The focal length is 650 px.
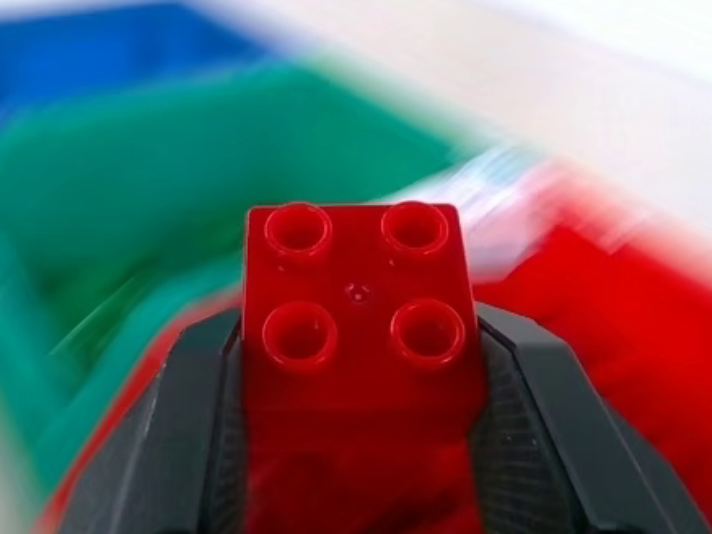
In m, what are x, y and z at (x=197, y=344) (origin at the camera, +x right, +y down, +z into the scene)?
(-0.019, 0.009, 0.077)

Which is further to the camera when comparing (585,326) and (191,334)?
(585,326)

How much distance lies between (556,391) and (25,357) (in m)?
0.17

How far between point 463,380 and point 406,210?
26mm

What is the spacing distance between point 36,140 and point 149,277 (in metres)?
0.07

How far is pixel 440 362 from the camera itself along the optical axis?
0.08 metres

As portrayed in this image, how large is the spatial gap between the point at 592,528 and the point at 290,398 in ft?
0.12

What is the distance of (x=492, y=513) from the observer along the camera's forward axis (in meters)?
0.08

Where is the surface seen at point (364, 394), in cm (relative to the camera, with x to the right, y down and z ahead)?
(0.1, 1.6, 8.1)

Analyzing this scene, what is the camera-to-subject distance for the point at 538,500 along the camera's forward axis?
0.06 meters

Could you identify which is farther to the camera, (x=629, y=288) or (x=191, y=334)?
(x=629, y=288)

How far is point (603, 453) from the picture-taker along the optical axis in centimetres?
6.3

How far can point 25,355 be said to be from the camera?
0.19m

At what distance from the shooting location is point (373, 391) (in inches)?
3.20

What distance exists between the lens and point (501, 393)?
0.251 ft

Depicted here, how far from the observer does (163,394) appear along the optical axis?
6.7cm

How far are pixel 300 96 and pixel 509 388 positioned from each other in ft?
0.77

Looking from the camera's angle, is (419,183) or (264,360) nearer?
(264,360)

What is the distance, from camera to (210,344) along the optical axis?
3.04 inches

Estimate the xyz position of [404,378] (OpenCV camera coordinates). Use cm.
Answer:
(0.6, 1.4, 8.2)

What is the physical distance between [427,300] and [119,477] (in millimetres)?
43
